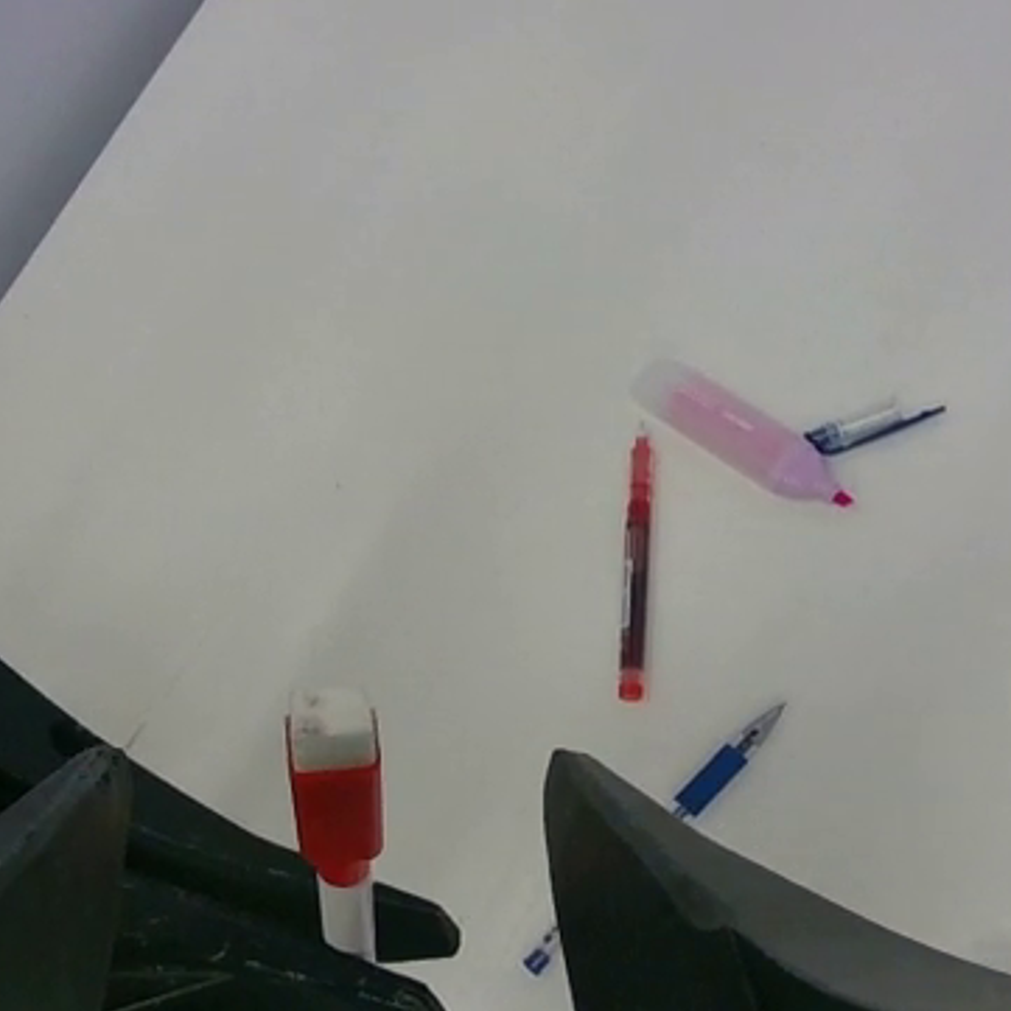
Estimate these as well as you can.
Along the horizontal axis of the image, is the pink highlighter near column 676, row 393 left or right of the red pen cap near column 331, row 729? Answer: right
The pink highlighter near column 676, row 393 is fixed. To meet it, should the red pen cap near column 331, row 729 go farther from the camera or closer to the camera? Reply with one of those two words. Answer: farther
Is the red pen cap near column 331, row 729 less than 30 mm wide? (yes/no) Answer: yes
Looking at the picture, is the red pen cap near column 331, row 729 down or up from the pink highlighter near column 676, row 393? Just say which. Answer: down
